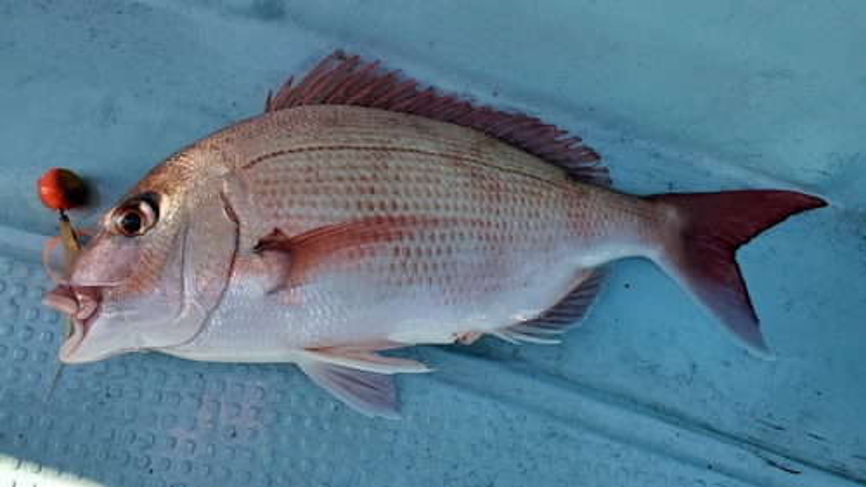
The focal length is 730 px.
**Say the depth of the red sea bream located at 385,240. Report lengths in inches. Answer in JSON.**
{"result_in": 14}

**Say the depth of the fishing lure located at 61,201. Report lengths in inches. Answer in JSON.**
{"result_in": 16}

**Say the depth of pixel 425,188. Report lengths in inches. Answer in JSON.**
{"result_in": 14}

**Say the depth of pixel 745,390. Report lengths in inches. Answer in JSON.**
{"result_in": 17}

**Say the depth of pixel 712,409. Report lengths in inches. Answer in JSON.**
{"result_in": 17}

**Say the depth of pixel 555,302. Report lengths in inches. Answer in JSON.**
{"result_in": 16}

